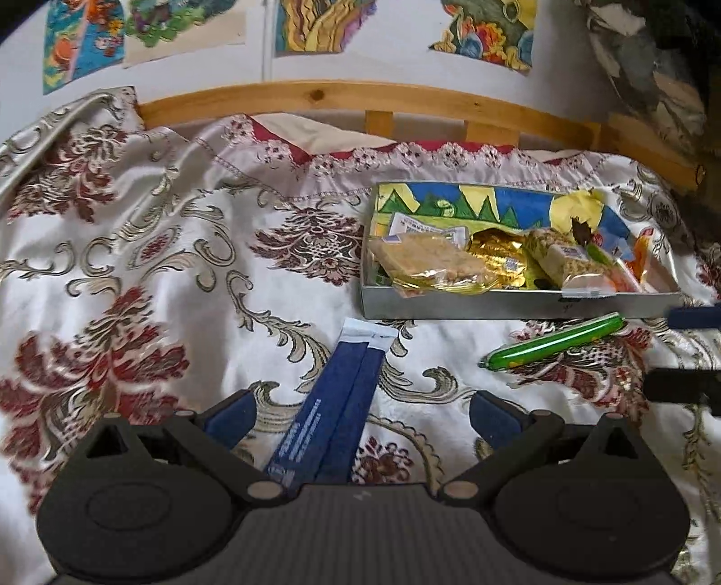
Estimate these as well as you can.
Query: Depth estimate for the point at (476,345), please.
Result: Around 26.4 cm.
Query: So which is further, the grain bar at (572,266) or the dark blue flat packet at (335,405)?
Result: The grain bar, by depth.
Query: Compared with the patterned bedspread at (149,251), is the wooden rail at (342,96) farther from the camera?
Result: Yes.
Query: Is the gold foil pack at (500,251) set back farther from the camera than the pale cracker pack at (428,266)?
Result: Yes.
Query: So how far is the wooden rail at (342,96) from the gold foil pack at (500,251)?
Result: I get 38.9 cm.
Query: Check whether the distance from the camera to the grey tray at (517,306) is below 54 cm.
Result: Yes.
